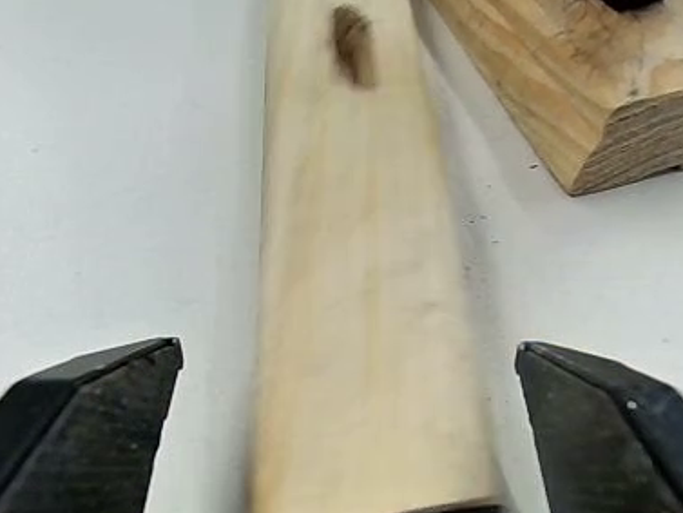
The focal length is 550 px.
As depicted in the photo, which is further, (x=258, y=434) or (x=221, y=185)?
(x=221, y=185)

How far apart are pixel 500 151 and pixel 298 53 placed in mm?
56

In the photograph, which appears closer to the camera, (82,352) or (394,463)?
(394,463)

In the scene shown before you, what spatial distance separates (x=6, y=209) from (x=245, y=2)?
0.352 feet

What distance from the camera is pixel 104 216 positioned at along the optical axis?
0.144m

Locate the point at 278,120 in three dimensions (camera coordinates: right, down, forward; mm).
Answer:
(-14, -30, 128)

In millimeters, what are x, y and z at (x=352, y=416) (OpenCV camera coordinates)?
(2, 25, 85)

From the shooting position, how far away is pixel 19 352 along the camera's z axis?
0.120 m

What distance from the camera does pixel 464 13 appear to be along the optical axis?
0.166 m

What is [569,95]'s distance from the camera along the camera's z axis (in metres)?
0.126

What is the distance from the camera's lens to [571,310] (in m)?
0.115

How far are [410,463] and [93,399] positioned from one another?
0.149ft

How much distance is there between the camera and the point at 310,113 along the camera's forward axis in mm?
125

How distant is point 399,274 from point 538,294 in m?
0.038

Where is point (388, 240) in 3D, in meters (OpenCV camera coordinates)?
(0.009, -0.003, 0.103)

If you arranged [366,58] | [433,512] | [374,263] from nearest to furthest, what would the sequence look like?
[433,512] < [374,263] < [366,58]

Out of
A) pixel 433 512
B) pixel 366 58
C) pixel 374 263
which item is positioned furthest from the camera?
pixel 366 58

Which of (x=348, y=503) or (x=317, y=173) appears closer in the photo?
(x=348, y=503)

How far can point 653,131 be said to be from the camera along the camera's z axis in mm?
122

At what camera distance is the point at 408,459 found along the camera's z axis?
0.080 m

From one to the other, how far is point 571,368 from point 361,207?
0.163 feet

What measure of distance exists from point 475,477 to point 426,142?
2.75 inches

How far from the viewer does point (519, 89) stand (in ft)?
0.481
